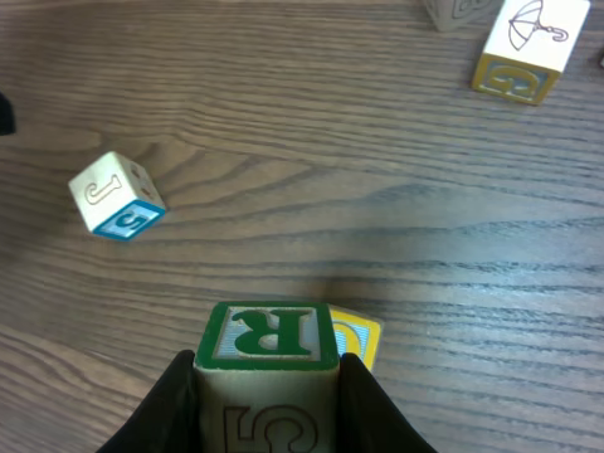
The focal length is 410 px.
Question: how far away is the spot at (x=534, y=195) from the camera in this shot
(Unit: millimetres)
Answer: 179 millimetres

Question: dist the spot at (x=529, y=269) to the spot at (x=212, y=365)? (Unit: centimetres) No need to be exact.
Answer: 15 centimetres

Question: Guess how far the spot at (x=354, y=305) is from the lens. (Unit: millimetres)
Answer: 188 millimetres

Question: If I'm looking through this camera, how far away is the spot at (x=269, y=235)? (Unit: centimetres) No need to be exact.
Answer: 20 centimetres

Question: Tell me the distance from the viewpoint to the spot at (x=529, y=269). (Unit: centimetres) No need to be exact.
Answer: 17 centimetres

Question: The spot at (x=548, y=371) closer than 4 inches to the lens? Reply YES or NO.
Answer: NO

